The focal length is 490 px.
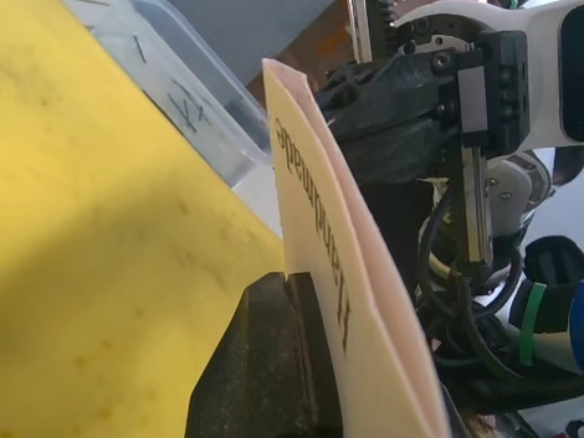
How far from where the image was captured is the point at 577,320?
0.349 meters

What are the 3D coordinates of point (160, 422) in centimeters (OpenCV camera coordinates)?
(-5.8, 9.0, 20.7)

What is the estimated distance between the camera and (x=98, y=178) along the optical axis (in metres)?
0.296

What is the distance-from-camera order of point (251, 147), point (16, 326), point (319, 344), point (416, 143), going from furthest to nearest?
point (251, 147), point (16, 326), point (416, 143), point (319, 344)

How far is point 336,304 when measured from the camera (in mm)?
63

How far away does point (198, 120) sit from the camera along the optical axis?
0.457 meters

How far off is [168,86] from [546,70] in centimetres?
35.7

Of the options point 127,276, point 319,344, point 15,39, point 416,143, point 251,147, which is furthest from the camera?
point 251,147

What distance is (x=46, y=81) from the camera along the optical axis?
0.322 metres

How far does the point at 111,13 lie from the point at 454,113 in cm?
37.9

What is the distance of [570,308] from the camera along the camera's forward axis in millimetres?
356

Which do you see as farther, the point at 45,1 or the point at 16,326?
the point at 45,1

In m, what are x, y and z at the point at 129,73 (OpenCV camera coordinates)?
(-0.149, -0.133, 0.450)

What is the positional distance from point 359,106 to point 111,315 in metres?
0.161

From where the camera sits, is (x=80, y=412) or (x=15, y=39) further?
(x=15, y=39)

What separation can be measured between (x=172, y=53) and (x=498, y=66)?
352mm

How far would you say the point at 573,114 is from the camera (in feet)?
0.534

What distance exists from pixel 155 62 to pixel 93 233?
24.3 centimetres

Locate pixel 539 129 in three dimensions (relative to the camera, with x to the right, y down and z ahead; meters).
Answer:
(0.081, -0.029, 0.168)

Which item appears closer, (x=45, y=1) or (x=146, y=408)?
(x=146, y=408)

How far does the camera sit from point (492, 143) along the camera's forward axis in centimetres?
16.1

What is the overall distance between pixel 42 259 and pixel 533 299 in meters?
0.334

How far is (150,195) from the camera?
33.1cm
